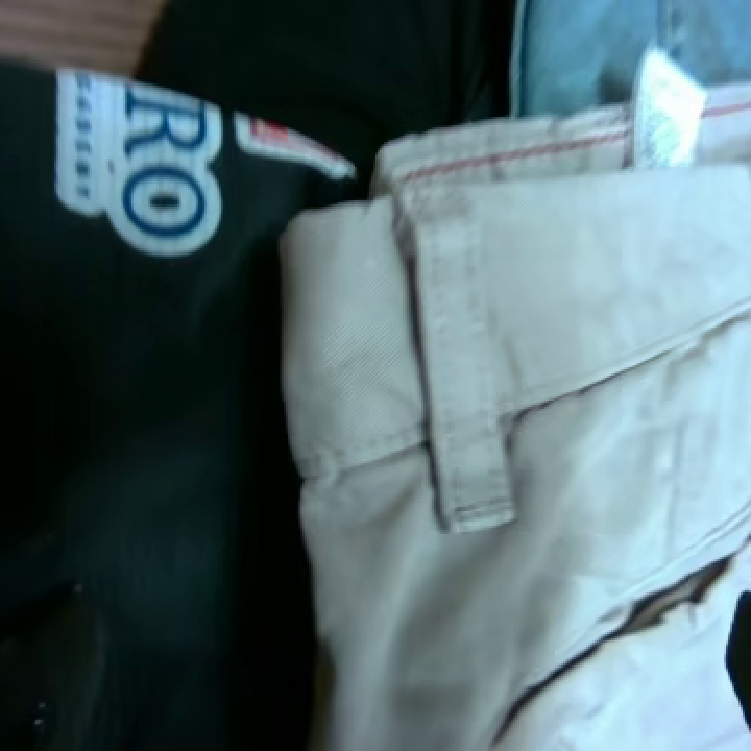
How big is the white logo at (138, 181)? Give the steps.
True size ≈ 2.6 cm
Edge pixels: (137, 246), (141, 84)
Size in pixels = √((141 - 137)² + (246 - 84)²) = 162 px
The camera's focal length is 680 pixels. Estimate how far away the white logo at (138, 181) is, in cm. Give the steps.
Distance from the camera = focal length · true size / size in pixels = 680 · 2.6 / 162 = 10.9 cm
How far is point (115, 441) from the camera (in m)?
0.12
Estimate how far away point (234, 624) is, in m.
0.13
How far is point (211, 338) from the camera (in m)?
0.12
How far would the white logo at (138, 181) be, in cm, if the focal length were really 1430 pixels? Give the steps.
Distance from the camera = focal length · true size / size in pixels = 1430 · 2.6 / 162 = 23.0 cm
